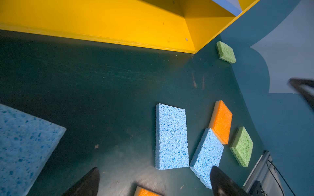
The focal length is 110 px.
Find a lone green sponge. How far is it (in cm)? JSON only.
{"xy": [225, 51], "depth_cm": 47.6}
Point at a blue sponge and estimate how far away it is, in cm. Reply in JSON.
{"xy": [25, 149], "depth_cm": 12.2}
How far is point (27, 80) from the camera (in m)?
0.15
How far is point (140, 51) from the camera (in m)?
0.26
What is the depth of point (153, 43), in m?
0.27
